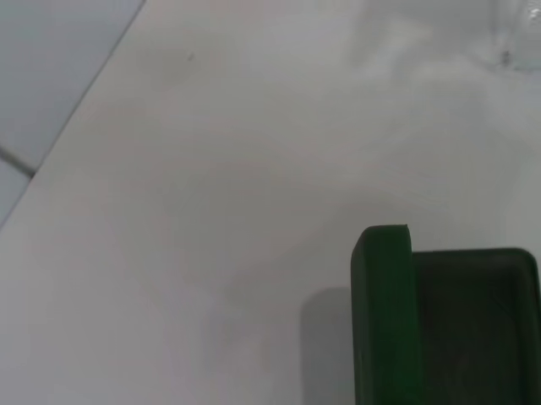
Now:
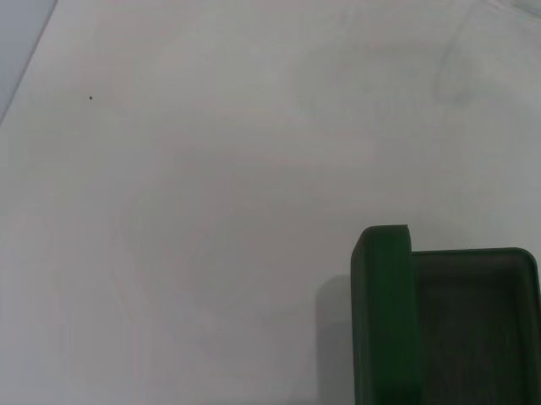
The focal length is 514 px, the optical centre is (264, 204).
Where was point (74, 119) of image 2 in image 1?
[171, 76]
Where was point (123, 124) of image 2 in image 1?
[218, 85]
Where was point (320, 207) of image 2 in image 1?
[403, 181]
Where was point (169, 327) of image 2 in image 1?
[244, 273]
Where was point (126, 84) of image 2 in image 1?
[224, 50]
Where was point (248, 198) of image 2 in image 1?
[333, 165]
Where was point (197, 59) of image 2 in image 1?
[295, 34]
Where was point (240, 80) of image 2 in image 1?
[336, 57]
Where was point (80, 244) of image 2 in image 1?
[165, 189]
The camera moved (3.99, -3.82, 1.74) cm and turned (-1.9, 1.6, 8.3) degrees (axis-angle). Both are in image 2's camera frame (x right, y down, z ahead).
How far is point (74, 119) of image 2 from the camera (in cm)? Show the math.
Same point in image 1: (171, 76)
Lens distortion: small
Without the rotation = (171, 76) rotated by (1.9, -1.6, -8.3) degrees = (136, 73)
Parallax in x = 136 - 74 = 62 px
Pixels from centre = 136 - 264 = -128 px
Depth = (focal length * move right - pixels from centre * move ahead) / parallax = (514 * 3.99 - (-128) * 1.74) / 62 = (2050.86 - (-222.72)) / 62 = 2273.58 / 62 = 36.7 cm
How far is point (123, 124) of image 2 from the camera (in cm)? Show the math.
Same point in image 1: (218, 85)
Lens distortion: small
Without the rotation = (218, 85) rotated by (1.9, -1.6, -8.3) degrees = (185, 76)
Parallax in x = 185 - 123 = 62 px
Pixels from centre = 185 - 264 = -79 px
Depth = (focal length * move right - pixels from centre * move ahead) / parallax = (514 * 3.99 - (-79) * 1.74) / 62 = (2050.86 - (-137.46)) / 62 = 2188.32 / 62 = 35.3 cm
